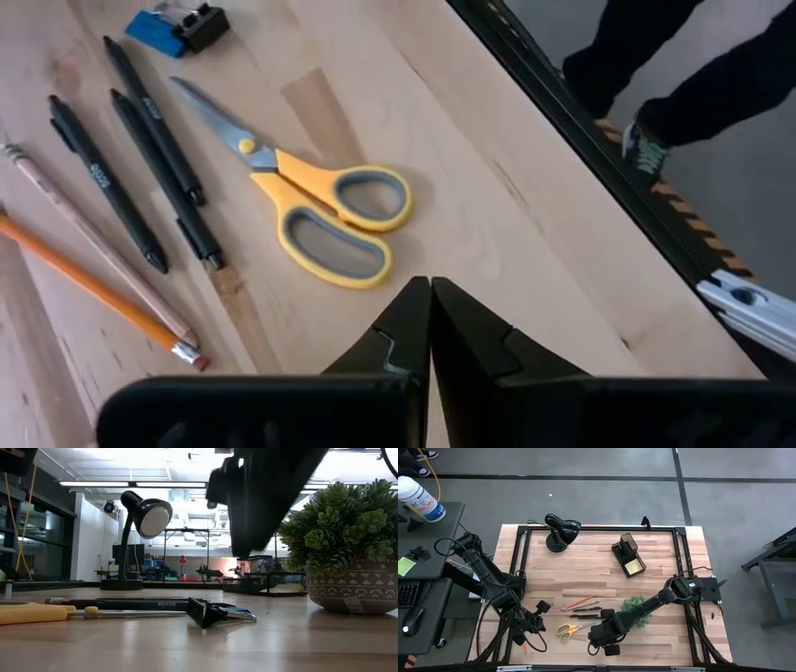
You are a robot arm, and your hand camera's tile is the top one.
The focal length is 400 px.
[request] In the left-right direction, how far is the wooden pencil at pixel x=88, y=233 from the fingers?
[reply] 19.6cm to the left
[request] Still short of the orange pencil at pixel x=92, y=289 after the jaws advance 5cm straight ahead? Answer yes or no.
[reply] yes
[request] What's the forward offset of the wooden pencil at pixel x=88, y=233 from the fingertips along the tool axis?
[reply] 12.4cm
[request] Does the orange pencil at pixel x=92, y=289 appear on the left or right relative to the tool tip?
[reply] left
